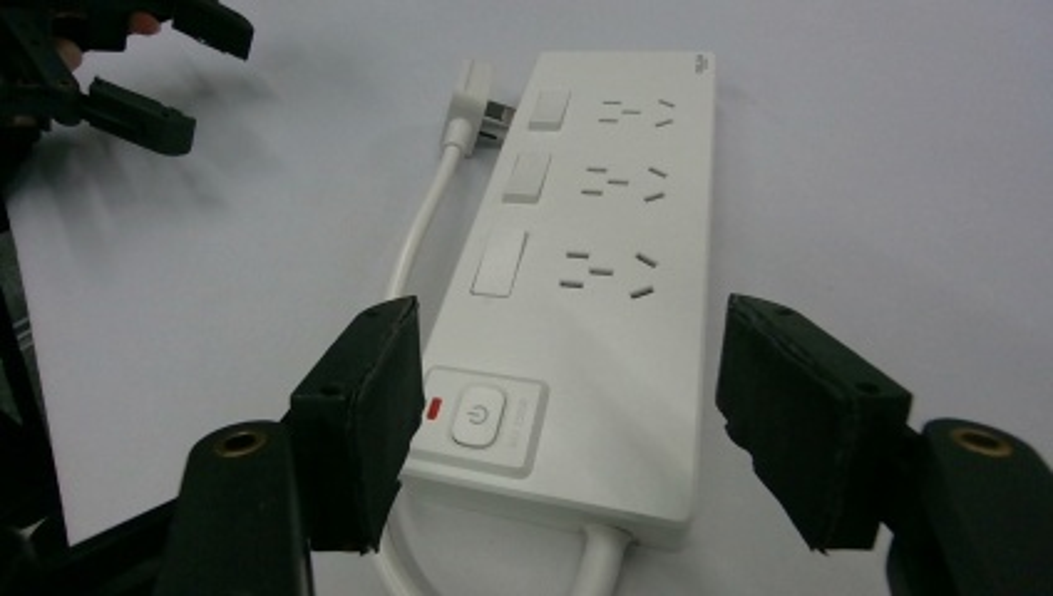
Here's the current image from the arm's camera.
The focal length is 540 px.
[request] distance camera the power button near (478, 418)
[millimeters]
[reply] 153 mm
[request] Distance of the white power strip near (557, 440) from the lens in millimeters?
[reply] 150 mm
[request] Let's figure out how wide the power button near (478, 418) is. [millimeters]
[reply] 13 mm
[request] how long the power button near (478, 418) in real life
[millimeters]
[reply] 19 mm
